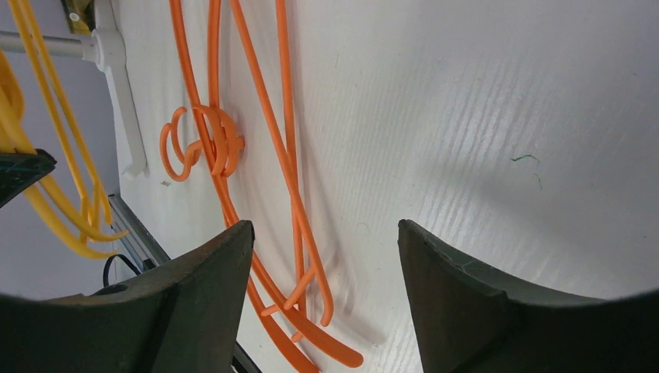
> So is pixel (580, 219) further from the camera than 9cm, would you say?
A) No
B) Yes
B
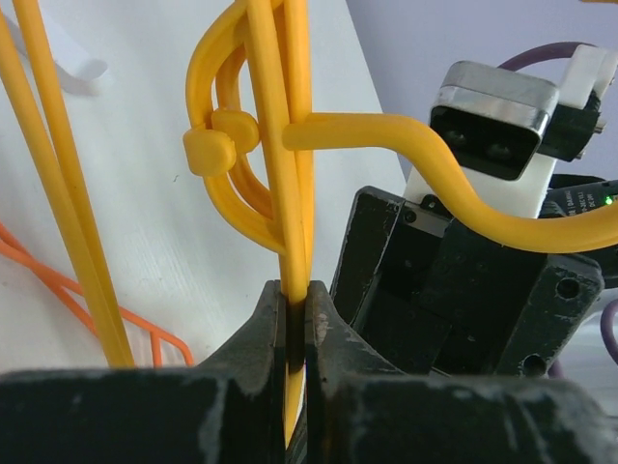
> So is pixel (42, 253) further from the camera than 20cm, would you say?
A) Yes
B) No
A
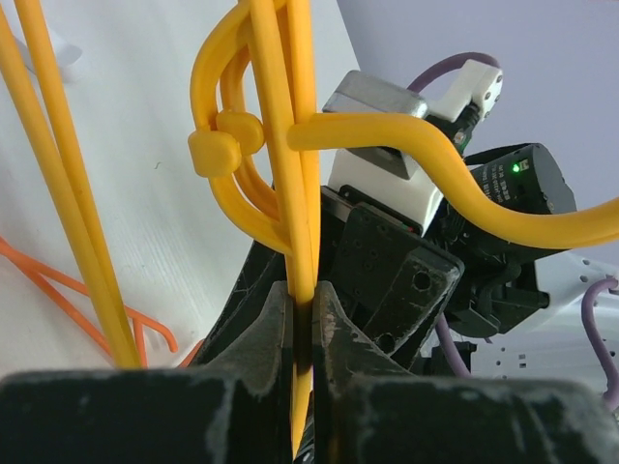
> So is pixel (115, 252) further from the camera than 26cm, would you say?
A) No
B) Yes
B
